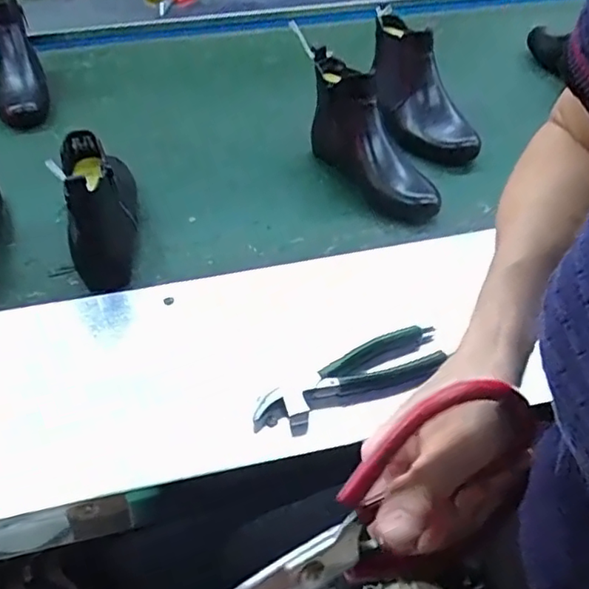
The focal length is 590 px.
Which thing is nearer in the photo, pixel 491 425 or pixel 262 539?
pixel 491 425

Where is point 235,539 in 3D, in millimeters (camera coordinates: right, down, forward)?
(-47, 194, 454)

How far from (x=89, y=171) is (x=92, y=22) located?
0.664 m

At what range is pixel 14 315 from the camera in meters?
0.581

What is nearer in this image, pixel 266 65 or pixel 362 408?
pixel 362 408

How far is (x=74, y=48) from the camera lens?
1119mm

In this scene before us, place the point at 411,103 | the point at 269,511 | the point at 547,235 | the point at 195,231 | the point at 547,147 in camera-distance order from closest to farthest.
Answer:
1. the point at 547,235
2. the point at 547,147
3. the point at 269,511
4. the point at 195,231
5. the point at 411,103

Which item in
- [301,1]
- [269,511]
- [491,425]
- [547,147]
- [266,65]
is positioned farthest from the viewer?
[301,1]

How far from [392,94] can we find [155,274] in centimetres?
47.4

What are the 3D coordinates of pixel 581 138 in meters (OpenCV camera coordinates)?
(0.174, -0.094, 0.370)

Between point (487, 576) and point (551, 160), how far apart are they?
26.6cm

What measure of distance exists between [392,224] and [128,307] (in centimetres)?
33.9

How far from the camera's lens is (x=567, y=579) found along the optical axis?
32.5 cm

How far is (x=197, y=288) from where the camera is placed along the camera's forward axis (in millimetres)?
617

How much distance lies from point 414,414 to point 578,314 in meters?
0.076

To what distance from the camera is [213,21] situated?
47.53 inches

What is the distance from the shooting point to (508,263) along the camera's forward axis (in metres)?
0.340

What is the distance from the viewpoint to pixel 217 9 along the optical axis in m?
1.244

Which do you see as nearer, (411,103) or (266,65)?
(411,103)

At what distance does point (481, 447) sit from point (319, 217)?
0.513 metres

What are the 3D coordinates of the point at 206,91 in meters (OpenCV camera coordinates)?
(-0.161, -0.367, 1.077)

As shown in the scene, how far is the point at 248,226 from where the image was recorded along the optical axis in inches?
28.97

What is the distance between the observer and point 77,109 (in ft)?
3.103
